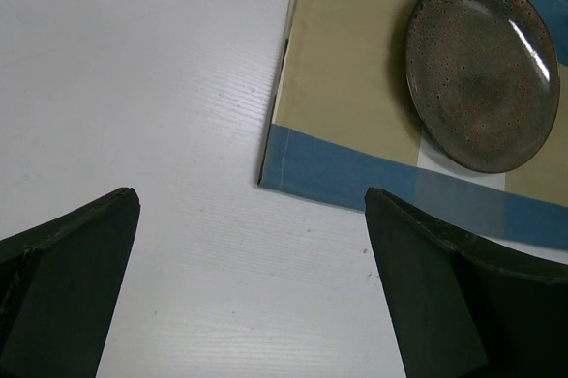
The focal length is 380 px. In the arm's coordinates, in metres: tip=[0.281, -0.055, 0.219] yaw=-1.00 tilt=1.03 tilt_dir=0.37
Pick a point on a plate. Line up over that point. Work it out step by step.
Plate: pixel (483, 72)
Going straight down, the gripper lands at: (187, 194)
Error right in the image ≈ 0.353 m
Error up in the image ≈ 0.146 m
Image right, in the arm's axes = (cos(yaw), sin(yaw)) = (cos(-1.00), sin(-1.00)) = (0.540, -0.841)
Image up, in the arm's axes = (-sin(yaw), cos(yaw)) = (0.841, 0.540)
Move = error right × image right + error up × image up = 0.353 × (0.540, -0.841) + 0.146 × (0.841, 0.540) = (0.313, -0.218) m
Goal = tip + move = (0.281, -0.055) + (0.313, -0.218) = (0.594, -0.273) m
Length of the move = √(0.313² + (-0.218)²) = 0.381 m
Lined up to begin with (within 0.02 m)? 0.381 ≥ 0.02, so no
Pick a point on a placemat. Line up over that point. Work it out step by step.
Placemat: pixel (350, 52)
Going straight down, the gripper lands at: (187, 194)
Error right in the image ≈ 0.169 m
Error up in the image ≈ 0.150 m
Image right, in the arm's axes = (cos(yaw), sin(yaw)) = (cos(-1.00), sin(-1.00)) = (0.540, -0.841)
Image up, in the arm's axes = (-sin(yaw), cos(yaw)) = (0.841, 0.540)
Move = error right × image right + error up × image up = 0.169 × (0.540, -0.841) + 0.150 × (0.841, 0.540) = (0.217, -0.061) m
Goal = tip + move = (0.281, -0.055) + (0.217, -0.061) = (0.498, -0.116) m
Length of the move = √(0.217² + (-0.061)²) = 0.225 m
Lined up to begin with (within 0.02 m)? 0.225 ≥ 0.02, so no
